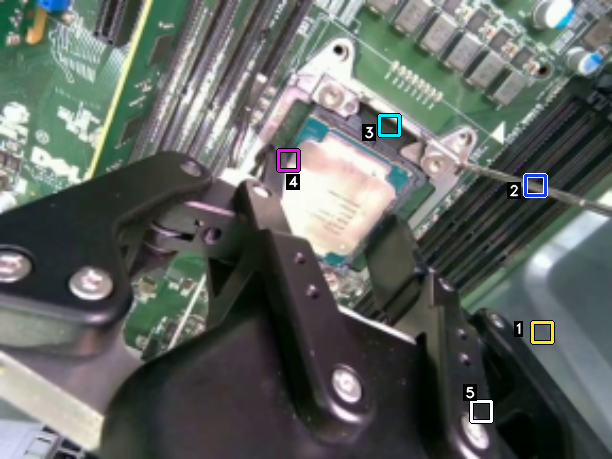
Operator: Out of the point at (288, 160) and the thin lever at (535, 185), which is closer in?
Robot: The thin lever at (535, 185)
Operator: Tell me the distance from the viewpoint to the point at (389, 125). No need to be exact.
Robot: 140mm
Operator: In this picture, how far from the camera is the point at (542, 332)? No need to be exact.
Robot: 149mm
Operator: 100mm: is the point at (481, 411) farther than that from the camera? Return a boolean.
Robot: False
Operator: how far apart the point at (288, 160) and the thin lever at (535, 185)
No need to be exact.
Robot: 83mm
